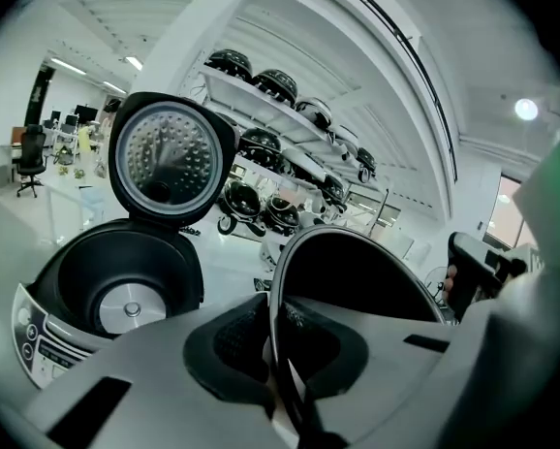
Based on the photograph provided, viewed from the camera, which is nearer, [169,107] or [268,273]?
[169,107]

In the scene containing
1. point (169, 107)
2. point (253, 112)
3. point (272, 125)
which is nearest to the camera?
point (169, 107)

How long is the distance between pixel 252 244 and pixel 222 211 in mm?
771

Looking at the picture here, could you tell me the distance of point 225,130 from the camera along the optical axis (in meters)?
0.239

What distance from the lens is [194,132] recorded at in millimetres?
229

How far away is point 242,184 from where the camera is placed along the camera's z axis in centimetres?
115.0

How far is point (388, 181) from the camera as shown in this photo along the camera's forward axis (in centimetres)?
360.0

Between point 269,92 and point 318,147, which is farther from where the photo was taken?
point 318,147

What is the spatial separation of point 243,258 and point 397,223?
4695mm

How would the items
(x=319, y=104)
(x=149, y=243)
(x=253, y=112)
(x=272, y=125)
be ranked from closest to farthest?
1. (x=149, y=243)
2. (x=319, y=104)
3. (x=253, y=112)
4. (x=272, y=125)

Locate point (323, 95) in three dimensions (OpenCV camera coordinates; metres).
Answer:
(0.681, -1.939, 1.770)

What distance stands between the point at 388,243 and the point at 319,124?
440.6 cm

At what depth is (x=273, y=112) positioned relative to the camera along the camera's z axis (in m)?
0.894

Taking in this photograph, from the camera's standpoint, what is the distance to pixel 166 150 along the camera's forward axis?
22.7cm

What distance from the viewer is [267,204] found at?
1346 mm

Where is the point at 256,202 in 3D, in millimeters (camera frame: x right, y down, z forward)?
(-191, -182, 1168)

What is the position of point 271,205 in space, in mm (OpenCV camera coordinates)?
(-73, -174, 1301)

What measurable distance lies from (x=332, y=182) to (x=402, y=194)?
4.370m

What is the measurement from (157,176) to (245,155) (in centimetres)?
70.8

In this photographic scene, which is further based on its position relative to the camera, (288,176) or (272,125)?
(272,125)

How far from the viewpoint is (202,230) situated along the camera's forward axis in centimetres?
145.7

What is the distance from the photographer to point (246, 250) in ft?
5.121

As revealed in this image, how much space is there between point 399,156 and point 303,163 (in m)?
2.589
